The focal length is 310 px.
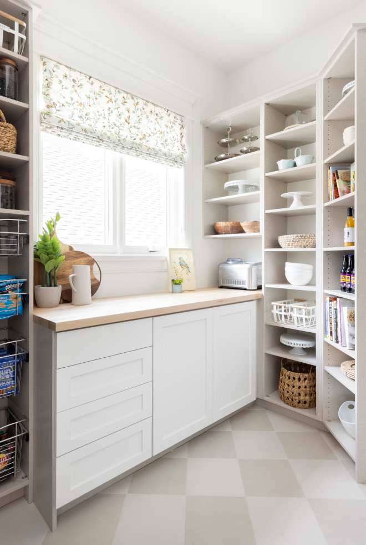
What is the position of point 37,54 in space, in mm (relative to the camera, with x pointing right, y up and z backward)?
(-825, 1236, -1778)

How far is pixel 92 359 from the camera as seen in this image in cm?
137

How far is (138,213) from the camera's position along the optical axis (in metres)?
2.37

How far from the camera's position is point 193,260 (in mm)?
2582

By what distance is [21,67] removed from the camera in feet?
4.88

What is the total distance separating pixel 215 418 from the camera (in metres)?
2.00

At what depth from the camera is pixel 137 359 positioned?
154cm

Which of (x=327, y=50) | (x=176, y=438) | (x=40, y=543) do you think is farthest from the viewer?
(x=327, y=50)

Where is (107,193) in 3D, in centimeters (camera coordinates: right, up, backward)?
(-53, 56, -220)

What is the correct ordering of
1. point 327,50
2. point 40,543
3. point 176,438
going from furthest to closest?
point 327,50 → point 176,438 → point 40,543

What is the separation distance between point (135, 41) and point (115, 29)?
17cm

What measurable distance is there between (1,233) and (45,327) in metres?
0.54

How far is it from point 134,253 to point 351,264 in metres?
1.44

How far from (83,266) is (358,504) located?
1.75 meters

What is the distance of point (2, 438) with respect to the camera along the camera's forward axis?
1533 mm

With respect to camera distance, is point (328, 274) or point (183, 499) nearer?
point (183, 499)

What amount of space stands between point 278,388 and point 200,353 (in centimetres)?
99

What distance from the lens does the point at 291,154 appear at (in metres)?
2.54

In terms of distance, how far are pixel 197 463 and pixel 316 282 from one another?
4.24 feet

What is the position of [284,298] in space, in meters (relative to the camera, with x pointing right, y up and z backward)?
(0.82, -0.21, -2.52)

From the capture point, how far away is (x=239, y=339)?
2170 mm

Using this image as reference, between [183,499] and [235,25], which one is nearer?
[183,499]

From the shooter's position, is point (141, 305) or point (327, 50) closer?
point (141, 305)
